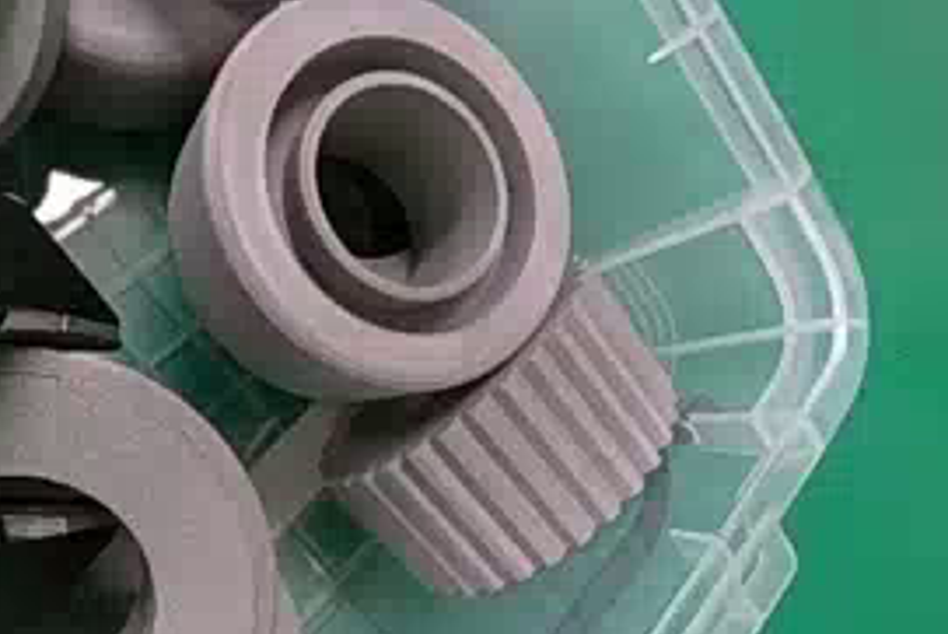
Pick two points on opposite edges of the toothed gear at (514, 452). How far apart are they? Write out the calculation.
Actual span ≈ 9.8 cm
Opposite edges: (378, 534), (660, 365)
Apparent span = √((660 - 378)² + (534 - 365)²) = 329 px
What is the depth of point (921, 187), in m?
0.477
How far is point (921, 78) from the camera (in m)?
0.484
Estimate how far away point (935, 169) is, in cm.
48.6
